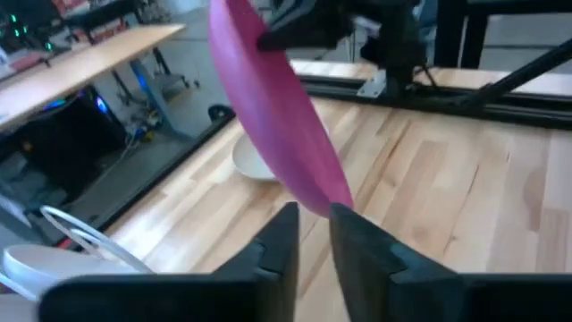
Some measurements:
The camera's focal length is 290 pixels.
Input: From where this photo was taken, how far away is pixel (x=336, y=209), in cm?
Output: 9.6 cm
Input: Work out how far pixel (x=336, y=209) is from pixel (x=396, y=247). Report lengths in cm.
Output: 2.8 cm
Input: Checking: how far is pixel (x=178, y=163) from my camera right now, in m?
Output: 0.645 m
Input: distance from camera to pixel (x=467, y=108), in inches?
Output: 21.1 in
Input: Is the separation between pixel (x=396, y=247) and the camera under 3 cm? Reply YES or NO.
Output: NO
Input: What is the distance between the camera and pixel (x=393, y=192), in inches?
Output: 17.9 in
